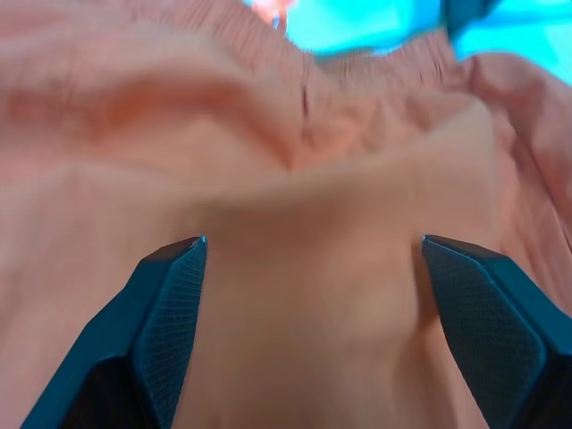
What's the depth of the orange fabric located at (314,267) in this frame? (in cm) -> 9.9cm.
Quick one: depth of the spot at pixel (391,404)? (in cm) -> 8.7cm.
The spot at pixel (404,156) is how far from the camera? (in cm) -> 11.0cm.
What's the camera depth reading for the spot at pixel (307,263)? (in cm) -> 9.9cm.
What depth would a depth sensor at the camera report for the spot at pixel (525,343)? (in cm) -> 6.2cm.
distance from camera to the spot at pixel (522,336)? (in cm) -> 6.3cm.
